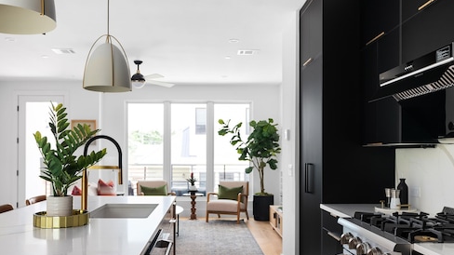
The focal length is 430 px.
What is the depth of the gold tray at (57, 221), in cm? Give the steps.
Opposite edges: (32, 220), (89, 218)
Actual span ≈ 27.9 cm
Span in pixels = sqrt((89 - 32)^2 + (220 - 218)^2) = 57 px
Distance = focal length * actual span / span in pixels = 430 * 27.9 / 57 = 210.5 cm
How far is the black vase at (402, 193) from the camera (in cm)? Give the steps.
Opposite edges: (402, 178), (403, 205)
Actual span ≈ 19.2 cm
Span in pixels = sqrt((403 - 402)^2 + (205 - 178)^2) = 27 px
Distance = focal length * actual span / span in pixels = 430 * 19.2 / 27 = 305.8 cm
